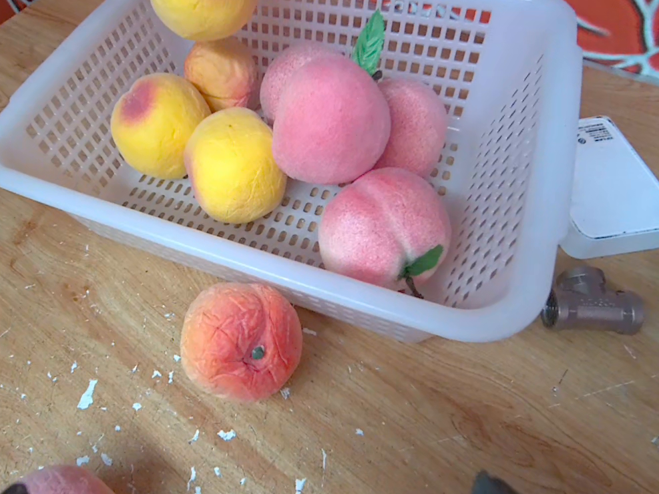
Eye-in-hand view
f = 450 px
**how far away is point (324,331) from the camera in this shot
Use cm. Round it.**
Around 32cm.

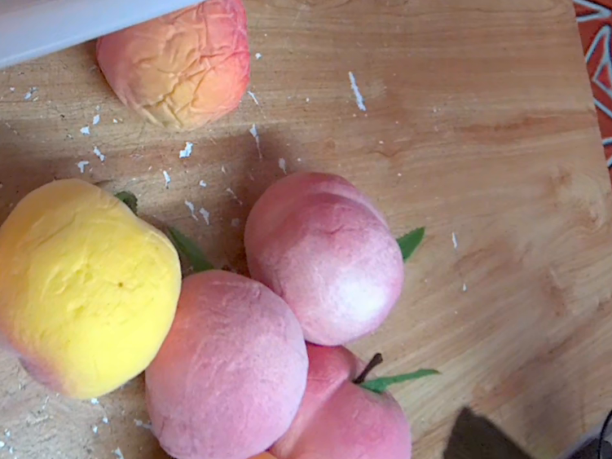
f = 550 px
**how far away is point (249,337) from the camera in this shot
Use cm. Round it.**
Around 23cm.

